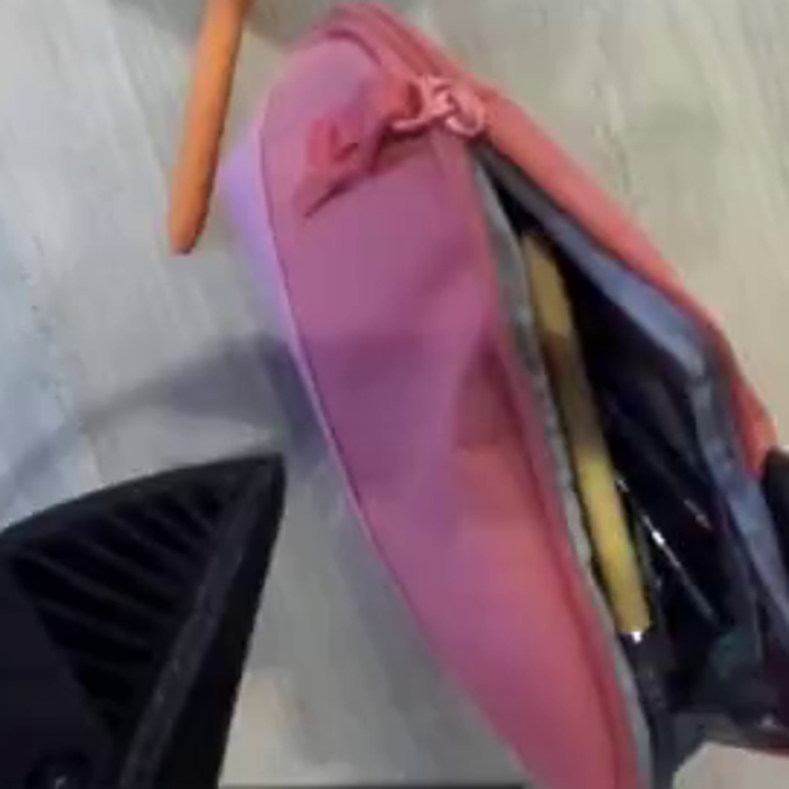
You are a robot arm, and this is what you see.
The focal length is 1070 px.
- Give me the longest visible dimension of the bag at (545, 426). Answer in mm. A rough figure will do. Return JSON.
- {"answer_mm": 223}
